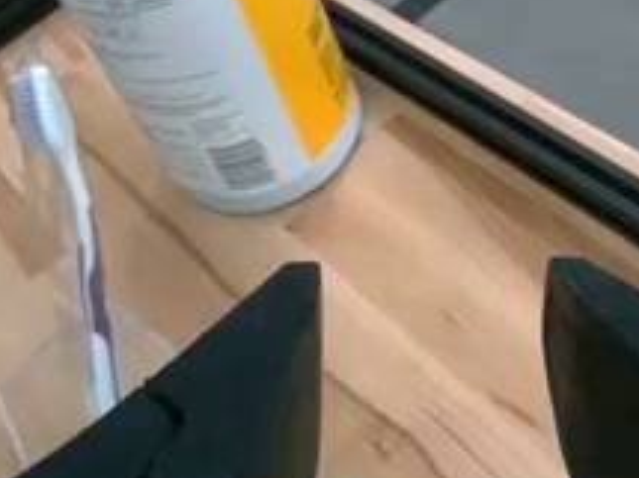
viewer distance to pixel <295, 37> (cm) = 43.2
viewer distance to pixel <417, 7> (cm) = 182.7
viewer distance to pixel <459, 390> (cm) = 40.5
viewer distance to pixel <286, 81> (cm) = 44.0
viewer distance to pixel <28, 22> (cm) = 66.2
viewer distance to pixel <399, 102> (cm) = 50.9
